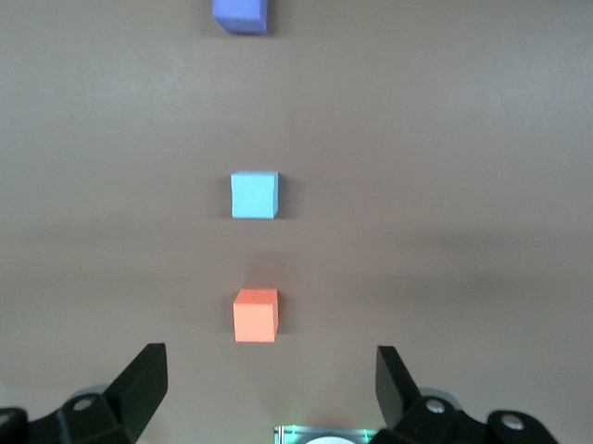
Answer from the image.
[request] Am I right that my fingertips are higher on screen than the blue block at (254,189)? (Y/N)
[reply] N
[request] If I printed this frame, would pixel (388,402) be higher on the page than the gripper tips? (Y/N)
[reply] N
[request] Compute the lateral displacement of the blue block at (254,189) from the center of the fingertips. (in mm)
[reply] left 47
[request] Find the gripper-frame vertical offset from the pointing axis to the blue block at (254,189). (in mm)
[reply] up 68
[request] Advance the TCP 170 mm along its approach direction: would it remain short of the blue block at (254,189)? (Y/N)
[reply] Y
